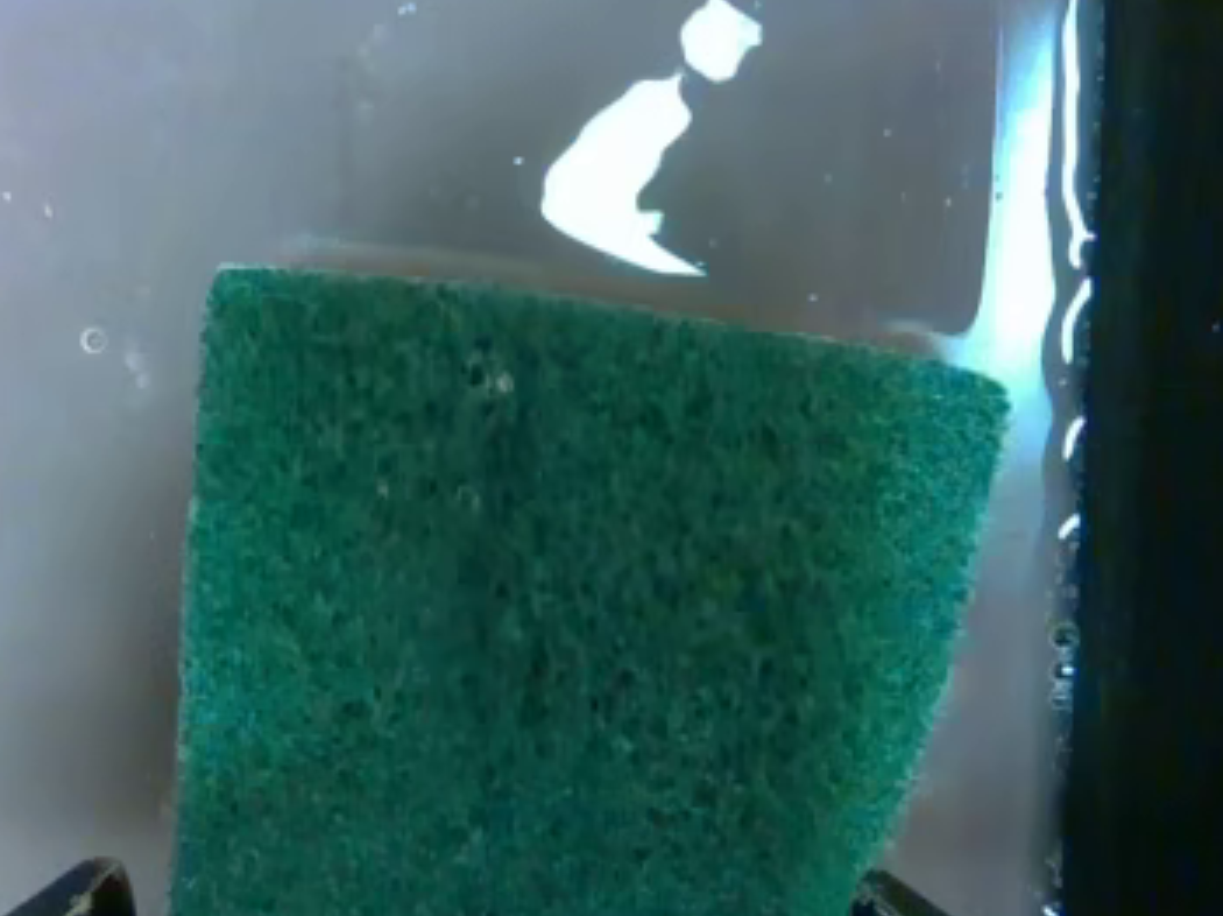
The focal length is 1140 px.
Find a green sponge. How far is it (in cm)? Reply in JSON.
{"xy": [581, 526], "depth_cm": 7.8}
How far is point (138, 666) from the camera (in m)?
0.109
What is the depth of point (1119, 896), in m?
0.100
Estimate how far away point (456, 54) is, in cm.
10.0
